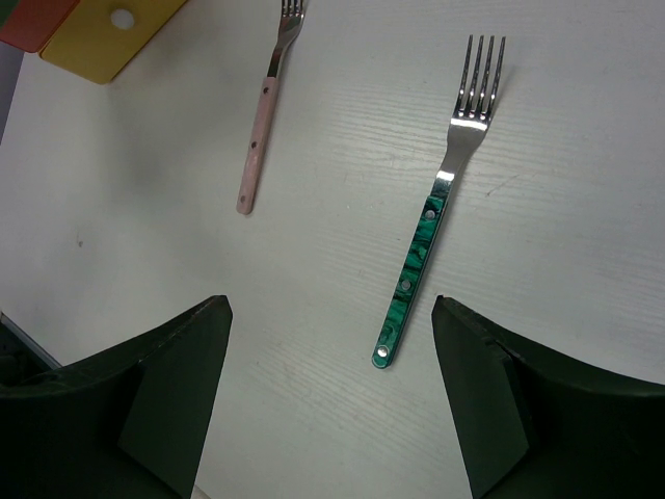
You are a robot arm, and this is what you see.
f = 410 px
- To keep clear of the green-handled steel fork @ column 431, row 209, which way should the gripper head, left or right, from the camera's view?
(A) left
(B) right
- (A)
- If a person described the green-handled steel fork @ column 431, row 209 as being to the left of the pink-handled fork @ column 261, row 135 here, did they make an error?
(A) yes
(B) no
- (A)
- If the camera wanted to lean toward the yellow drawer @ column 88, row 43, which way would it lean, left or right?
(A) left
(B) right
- (A)
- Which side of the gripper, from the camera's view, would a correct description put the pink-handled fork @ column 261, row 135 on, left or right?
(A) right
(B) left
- (B)
